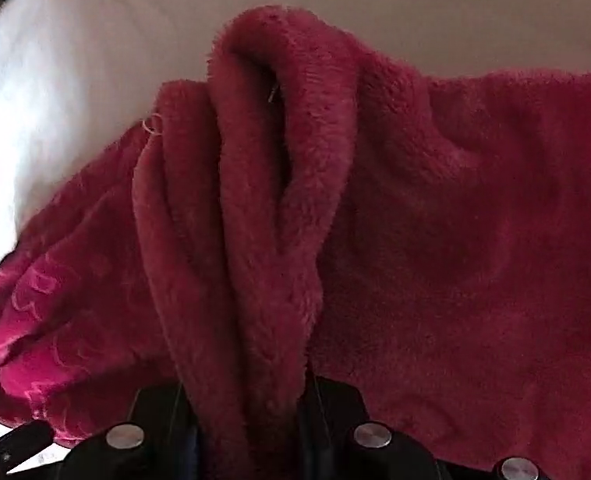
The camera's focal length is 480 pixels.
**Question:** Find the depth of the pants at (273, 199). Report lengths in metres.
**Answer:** 0.099

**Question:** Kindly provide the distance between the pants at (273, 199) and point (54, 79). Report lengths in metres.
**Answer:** 0.433

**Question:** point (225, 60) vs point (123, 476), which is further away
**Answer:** point (225, 60)

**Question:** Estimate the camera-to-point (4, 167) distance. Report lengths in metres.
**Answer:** 0.507

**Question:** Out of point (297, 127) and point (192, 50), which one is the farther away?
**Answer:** point (192, 50)

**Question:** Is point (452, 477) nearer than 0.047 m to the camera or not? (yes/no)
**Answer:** no

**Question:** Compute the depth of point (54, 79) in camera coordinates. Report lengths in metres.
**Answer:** 0.427

